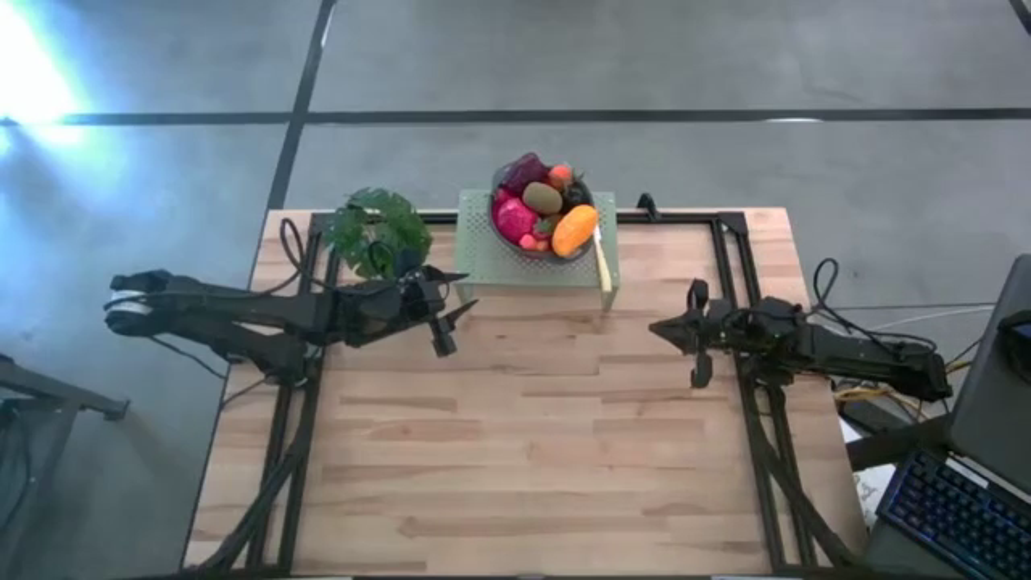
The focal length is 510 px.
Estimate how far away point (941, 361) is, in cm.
87.9
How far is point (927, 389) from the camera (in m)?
0.855
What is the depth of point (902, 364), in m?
0.833
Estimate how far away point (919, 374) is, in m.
0.844
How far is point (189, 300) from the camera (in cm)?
68.6
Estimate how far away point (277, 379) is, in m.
0.923
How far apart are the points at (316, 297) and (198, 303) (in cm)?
14.9
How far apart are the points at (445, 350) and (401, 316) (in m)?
0.086
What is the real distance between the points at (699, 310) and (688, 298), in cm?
6.8
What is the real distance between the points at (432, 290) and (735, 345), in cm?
51.2
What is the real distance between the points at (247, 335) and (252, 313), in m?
0.164
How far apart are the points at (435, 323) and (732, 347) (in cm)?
49.9
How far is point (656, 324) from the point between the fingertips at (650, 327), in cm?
1.3
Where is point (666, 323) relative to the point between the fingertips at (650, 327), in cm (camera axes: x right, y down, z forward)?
2.6, -0.9, -0.8
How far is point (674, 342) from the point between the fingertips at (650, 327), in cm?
4.9
